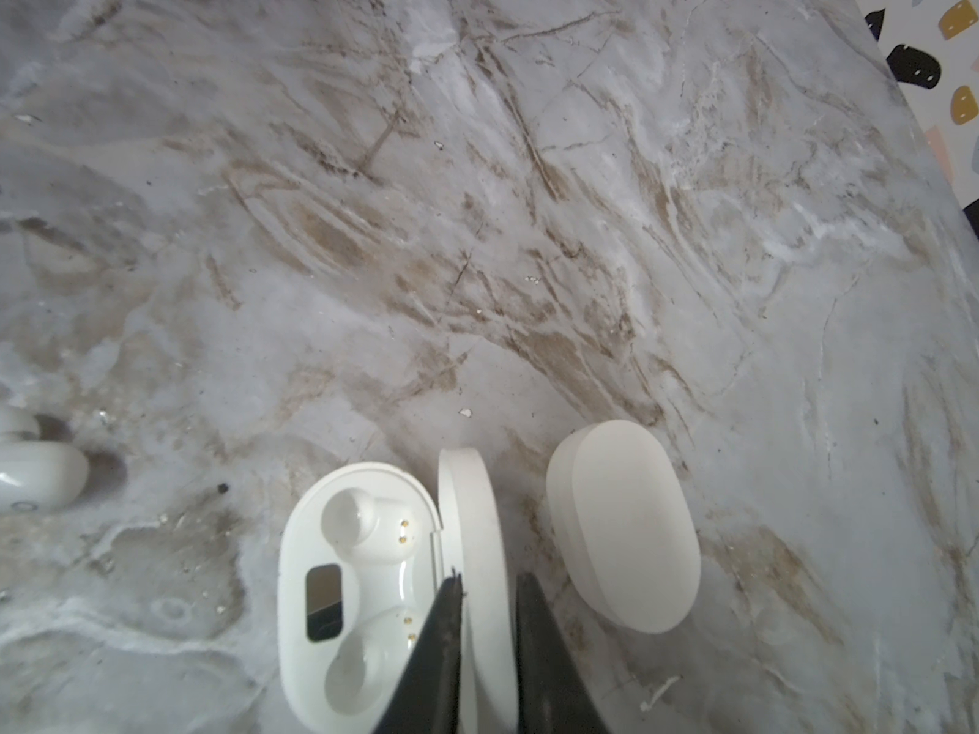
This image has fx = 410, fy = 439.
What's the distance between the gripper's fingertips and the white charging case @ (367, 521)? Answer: roughly 0.035 meters
